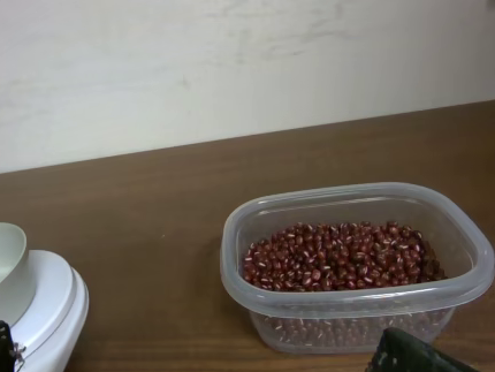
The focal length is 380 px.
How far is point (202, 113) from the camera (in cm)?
59.1
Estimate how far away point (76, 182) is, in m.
0.578
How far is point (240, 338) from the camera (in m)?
0.283
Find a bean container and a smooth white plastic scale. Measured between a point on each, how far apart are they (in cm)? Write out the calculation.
Bean container: pixel (314, 323), depth: about 22.5 cm
Smooth white plastic scale: pixel (46, 329), depth: about 27.7 cm
Difference in the image plane: about 18.5 cm
Depth difference = 27.7 - 22.5 = 5.2 cm
Total distance = sqrt(difference in the image plane^2 + depth difference^2) = sqrt(18.5^2 + 5.2^2) = 19.2 cm
